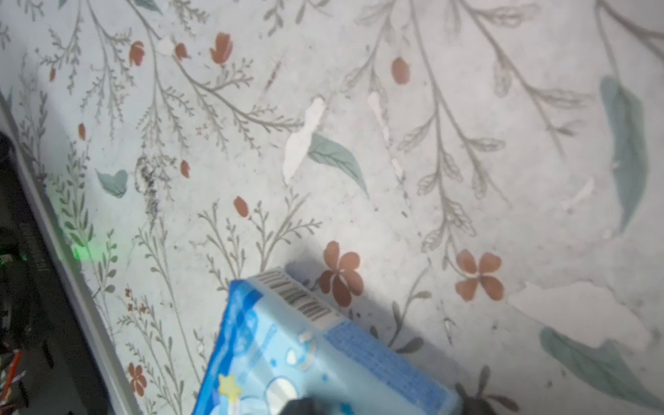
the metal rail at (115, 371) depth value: 19.3 centimeters.
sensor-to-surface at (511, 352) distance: 8.6 centimeters.
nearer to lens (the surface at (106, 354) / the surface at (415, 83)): The surface at (415, 83).
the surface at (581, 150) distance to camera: 7.8 centimeters.
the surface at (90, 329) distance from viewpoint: 20.4 centimeters.
